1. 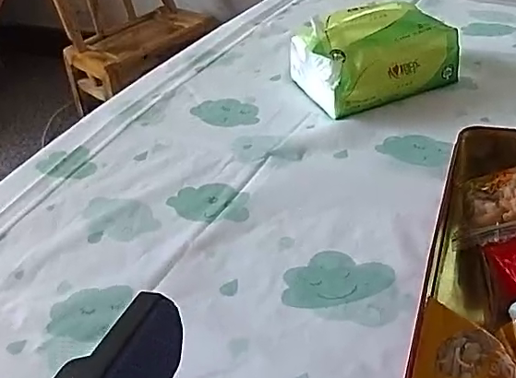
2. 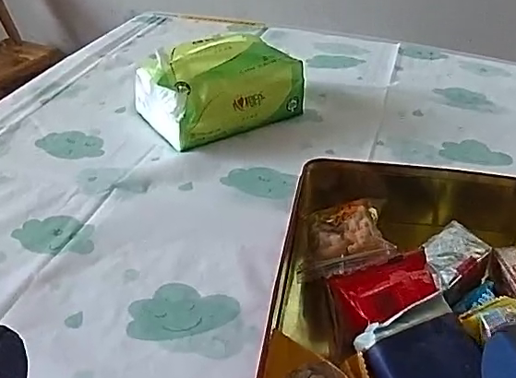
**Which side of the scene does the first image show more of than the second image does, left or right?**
left

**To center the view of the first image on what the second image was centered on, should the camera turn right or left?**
right

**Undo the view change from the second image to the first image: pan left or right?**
right

